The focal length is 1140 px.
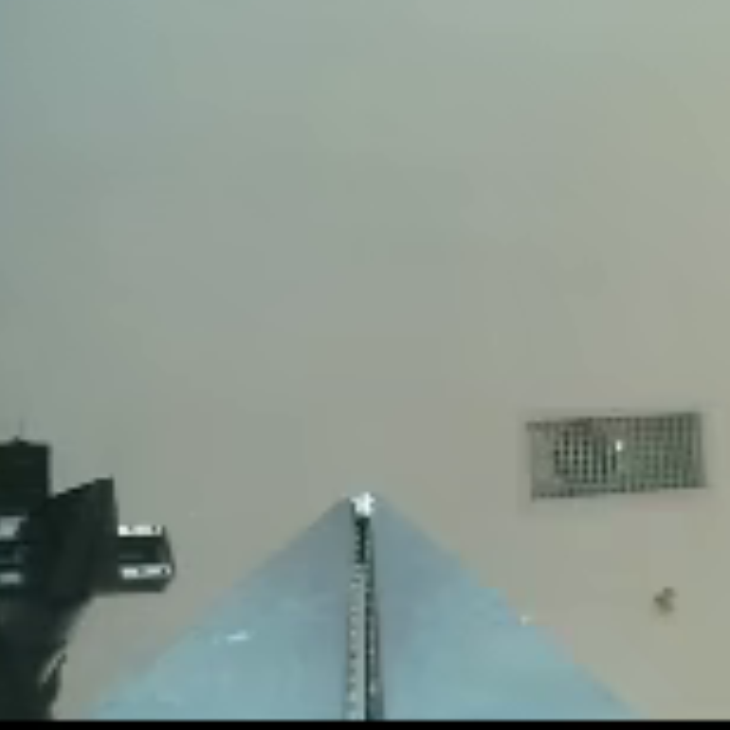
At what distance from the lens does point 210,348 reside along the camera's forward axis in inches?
17.13

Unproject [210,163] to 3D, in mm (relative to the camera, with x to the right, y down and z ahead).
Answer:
(-59, -77, 435)

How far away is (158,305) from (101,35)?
104 millimetres

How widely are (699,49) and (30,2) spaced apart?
280 mm

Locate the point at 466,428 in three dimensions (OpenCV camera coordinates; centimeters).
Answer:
(4.2, 2.6, 46.6)

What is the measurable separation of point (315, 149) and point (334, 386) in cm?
9.3

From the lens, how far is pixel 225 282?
0.436 metres

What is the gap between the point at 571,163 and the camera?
47.4 cm

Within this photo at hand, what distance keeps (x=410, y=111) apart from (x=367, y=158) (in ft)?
0.089

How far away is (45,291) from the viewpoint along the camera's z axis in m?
0.419

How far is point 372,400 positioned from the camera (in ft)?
1.488

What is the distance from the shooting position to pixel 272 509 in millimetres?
438

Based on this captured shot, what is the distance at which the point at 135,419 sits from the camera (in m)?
0.426

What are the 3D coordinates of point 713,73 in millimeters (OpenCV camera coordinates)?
(152, -127, 496)

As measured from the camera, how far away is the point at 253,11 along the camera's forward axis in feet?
1.447

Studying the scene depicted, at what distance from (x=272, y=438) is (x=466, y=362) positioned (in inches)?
3.38

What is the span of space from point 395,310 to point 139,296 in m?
0.100

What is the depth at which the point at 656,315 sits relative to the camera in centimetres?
48.7
